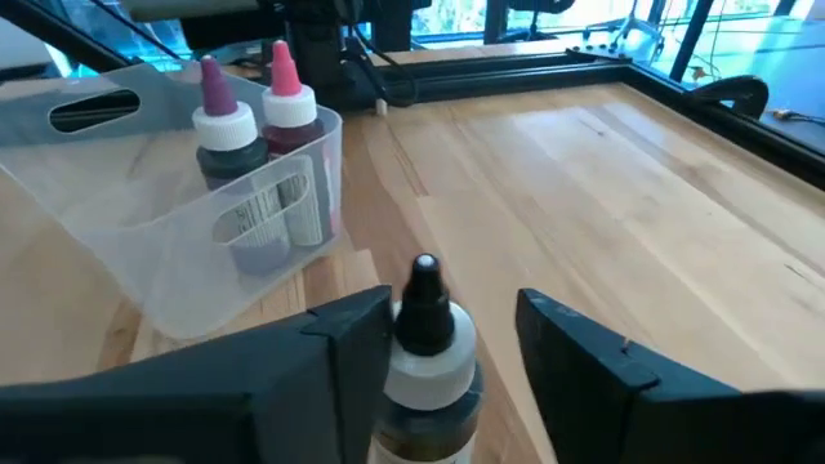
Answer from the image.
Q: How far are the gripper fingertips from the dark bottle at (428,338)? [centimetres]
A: The fingertips are 1.7 cm from the dark bottle at (428,338).
